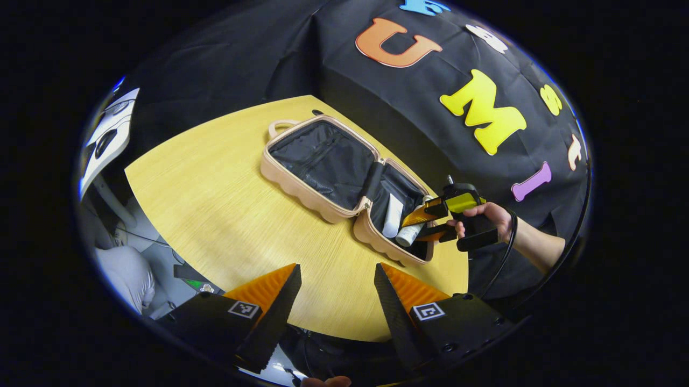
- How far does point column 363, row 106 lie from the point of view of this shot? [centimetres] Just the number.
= 59.5
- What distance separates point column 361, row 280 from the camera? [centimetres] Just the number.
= 28.3
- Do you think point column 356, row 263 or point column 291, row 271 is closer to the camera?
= point column 291, row 271
